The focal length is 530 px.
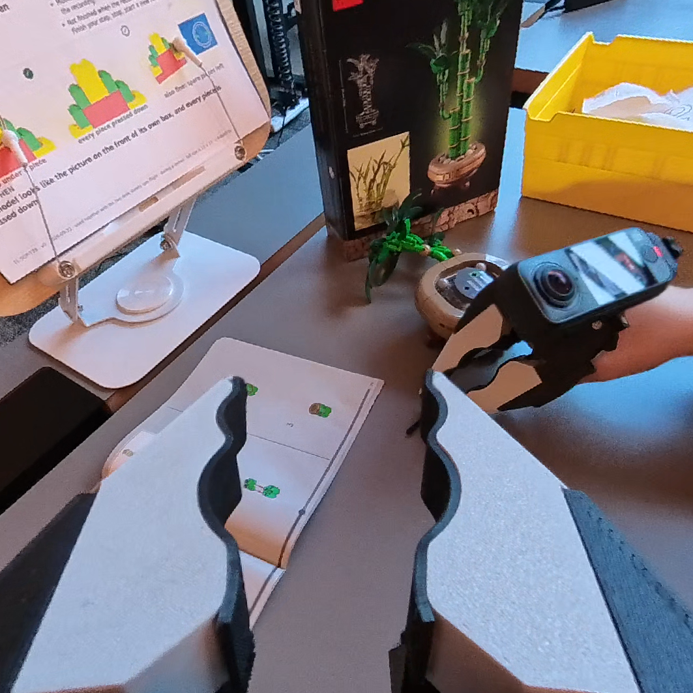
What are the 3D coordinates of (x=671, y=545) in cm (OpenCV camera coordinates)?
(22.6, 14.0, 35.0)

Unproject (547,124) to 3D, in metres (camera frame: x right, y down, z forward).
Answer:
(0.209, -0.222, 0.592)

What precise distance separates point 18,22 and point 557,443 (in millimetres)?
488

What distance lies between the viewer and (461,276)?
19.32 inches

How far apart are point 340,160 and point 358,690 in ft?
1.482

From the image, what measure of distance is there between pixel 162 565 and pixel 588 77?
817mm

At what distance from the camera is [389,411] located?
45.4 cm

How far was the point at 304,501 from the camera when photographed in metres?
0.386

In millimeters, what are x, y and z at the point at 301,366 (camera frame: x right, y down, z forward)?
(-43, 23, 501)

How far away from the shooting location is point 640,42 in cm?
68.3

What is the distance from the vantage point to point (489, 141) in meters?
0.590

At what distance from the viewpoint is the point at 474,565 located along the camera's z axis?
7.4 centimetres

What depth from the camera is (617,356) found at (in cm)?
37.6

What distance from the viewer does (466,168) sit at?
1.956 feet

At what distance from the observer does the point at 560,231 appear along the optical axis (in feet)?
2.014
